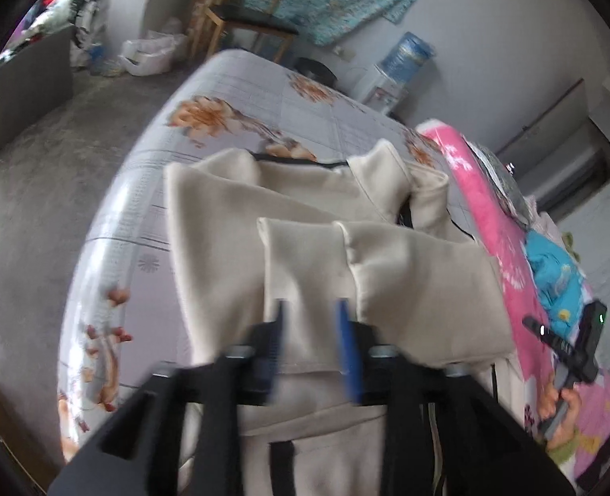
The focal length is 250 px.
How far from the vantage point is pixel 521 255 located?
52.2 centimetres

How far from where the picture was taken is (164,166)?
0.18 metres

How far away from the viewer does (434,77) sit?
1.41 meters

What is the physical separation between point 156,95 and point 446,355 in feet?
4.31

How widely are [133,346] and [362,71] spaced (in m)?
2.00

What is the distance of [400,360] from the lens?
72mm

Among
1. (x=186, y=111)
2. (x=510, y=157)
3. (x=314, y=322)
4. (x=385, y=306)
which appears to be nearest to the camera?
(x=314, y=322)

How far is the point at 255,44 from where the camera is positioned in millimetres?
1080

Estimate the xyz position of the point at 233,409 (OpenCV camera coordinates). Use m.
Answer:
(-0.019, 0.043, 0.053)

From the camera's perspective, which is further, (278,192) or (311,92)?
(311,92)

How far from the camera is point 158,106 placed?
0.80 meters

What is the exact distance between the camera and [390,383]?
0.210 feet

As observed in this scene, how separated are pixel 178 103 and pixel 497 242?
65.2 centimetres

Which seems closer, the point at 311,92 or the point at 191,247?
the point at 191,247

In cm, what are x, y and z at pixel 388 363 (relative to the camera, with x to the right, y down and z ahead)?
(2.8, 3.9, 7.2)

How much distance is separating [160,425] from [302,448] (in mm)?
130

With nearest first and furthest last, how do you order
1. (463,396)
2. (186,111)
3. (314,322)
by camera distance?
(463,396), (314,322), (186,111)

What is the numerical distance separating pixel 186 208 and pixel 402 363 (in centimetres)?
15.5

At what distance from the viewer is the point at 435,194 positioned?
294 millimetres

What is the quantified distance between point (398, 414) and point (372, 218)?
0.795 ft

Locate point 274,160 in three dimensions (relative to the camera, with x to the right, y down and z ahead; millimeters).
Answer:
(-30, -85, 230)

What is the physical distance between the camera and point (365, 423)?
15.8 centimetres

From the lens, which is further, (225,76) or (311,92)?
(311,92)
